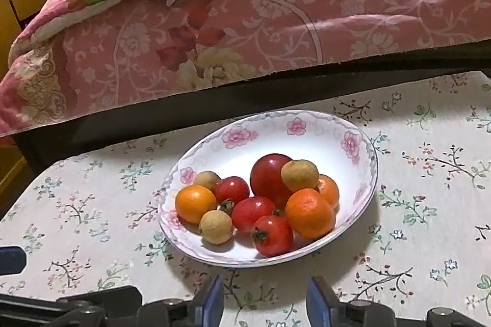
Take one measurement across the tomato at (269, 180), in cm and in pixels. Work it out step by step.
True size ≈ 3.5 cm
Opposite edges: (267, 198), (272, 154)
Size in the image = √((272 − 267)² + (198 − 154)²) = 44 px
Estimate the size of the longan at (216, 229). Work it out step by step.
True size ≈ 2.7 cm
Opposite edges: (210, 210), (221, 244)
Size in the image = √((221 − 210)² + (244 − 210)²) = 36 px
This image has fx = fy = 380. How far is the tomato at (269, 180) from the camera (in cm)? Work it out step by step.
Distance from the camera = focal length × true size ÷ size in the image = 380 × 3.5 ÷ 44 = 30.2 cm
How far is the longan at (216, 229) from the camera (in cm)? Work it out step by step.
Distance from the camera = focal length × true size ÷ size in the image = 380 × 2.7 ÷ 36 = 28.5 cm
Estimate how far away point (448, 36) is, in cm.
31.9
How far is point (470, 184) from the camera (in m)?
0.283
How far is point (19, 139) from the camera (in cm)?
48.9
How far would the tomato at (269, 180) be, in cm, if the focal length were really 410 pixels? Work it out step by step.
Distance from the camera = focal length × true size ÷ size in the image = 410 × 3.5 ÷ 44 = 32.6 cm
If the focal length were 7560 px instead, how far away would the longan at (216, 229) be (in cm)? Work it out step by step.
Distance from the camera = focal length × true size ÷ size in the image = 7560 × 2.7 ÷ 36 = 567.0 cm
